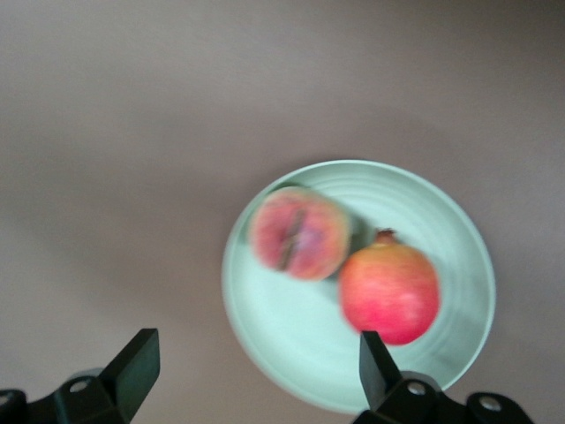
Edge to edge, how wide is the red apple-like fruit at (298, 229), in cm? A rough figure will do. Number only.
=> 8
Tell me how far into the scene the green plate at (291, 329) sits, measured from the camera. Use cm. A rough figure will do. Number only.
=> 33
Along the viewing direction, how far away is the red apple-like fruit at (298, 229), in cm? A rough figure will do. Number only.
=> 24
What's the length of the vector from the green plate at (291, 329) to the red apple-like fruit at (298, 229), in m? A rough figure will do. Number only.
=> 0.13
